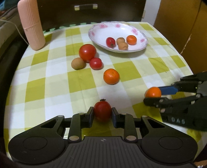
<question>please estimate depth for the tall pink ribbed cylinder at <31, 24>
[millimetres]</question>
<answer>The depth is 169 mm.</answer>
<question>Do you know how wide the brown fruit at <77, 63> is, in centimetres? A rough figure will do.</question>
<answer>3 cm</answer>
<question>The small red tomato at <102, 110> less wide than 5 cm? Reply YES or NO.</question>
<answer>YES.</answer>
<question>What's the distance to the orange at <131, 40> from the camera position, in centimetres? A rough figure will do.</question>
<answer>Depth: 26 cm.</answer>
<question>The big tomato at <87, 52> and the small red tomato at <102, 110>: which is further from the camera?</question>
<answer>The more distant is the big tomato.</answer>
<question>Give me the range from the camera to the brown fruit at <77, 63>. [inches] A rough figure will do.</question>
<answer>Roughly 8 in.</answer>
